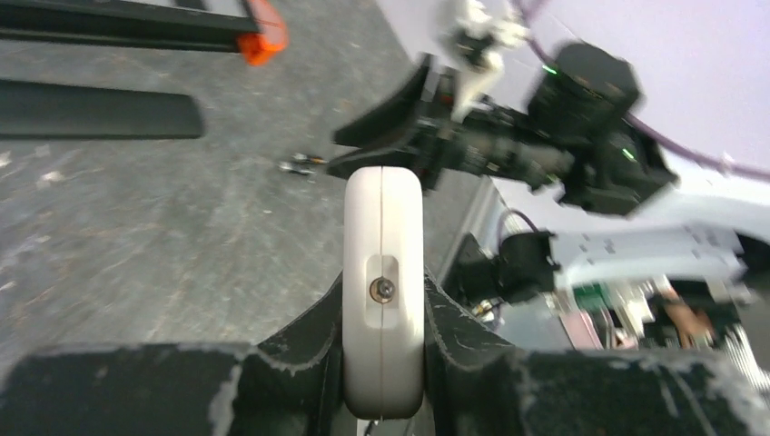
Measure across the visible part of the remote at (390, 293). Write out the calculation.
Real span: about 1.7 cm
Edge pixels: (342, 293), (423, 293)
Span in the image = 423 - 342 = 81 px
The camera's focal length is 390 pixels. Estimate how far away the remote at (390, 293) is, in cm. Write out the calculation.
Distance = focal length * real span / span in the image = 390 * 1.7 / 81 = 8.2 cm
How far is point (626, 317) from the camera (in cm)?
132.3
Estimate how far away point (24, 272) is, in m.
0.229
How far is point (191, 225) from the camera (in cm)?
31.4
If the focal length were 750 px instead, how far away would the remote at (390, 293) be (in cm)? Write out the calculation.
Distance = focal length * real span / span in the image = 750 * 1.7 / 81 = 15.7 cm
